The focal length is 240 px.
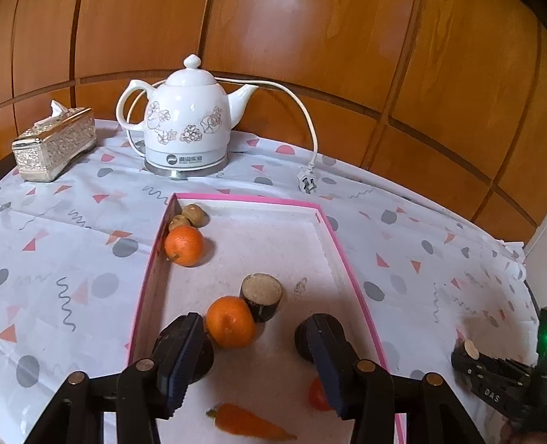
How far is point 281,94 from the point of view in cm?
43.6

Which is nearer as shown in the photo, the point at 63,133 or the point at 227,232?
the point at 227,232

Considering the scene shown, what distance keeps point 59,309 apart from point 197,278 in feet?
0.480

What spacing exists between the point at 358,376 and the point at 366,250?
273 mm

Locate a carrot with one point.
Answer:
(250, 422)

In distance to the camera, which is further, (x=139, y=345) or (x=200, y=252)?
(x=200, y=252)

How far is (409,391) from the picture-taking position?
60 millimetres

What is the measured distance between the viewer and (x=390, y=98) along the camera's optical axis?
41.0cm

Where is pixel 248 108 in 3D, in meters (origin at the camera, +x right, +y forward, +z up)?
(-0.045, 0.457, 0.235)

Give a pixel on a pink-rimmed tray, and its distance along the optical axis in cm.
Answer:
(296,248), 28.1 cm

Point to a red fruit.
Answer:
[319,396]

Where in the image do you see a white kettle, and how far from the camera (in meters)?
(187,116), 0.314 meters

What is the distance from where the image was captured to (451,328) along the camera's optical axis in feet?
0.802

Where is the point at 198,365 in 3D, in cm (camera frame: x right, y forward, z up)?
(-4.7, 12.9, -9.1)

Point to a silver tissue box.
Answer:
(54, 144)

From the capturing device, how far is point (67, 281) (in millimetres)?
175

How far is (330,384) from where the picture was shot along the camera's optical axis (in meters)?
0.070

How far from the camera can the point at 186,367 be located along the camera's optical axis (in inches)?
2.95

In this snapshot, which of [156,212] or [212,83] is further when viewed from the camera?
[212,83]

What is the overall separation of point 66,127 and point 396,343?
607 mm

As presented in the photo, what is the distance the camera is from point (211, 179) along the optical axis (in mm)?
361

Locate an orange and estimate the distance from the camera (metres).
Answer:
[183,245], 0.208 metres
